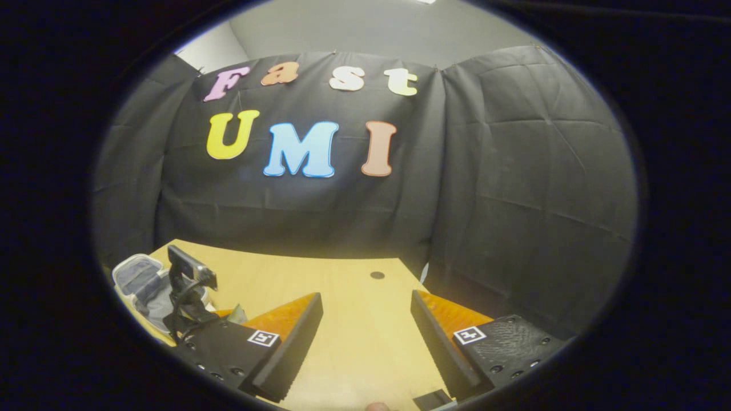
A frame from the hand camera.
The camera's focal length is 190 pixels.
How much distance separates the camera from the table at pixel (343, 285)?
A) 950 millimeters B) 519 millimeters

B) 519 millimeters

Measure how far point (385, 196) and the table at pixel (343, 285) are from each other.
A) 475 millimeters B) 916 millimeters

A) 475 millimeters

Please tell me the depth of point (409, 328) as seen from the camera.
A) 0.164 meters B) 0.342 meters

B) 0.342 meters

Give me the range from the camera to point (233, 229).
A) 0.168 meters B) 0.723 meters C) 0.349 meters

B) 0.723 meters

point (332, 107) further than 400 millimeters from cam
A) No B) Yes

B) Yes

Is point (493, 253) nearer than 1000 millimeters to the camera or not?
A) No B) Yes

B) Yes

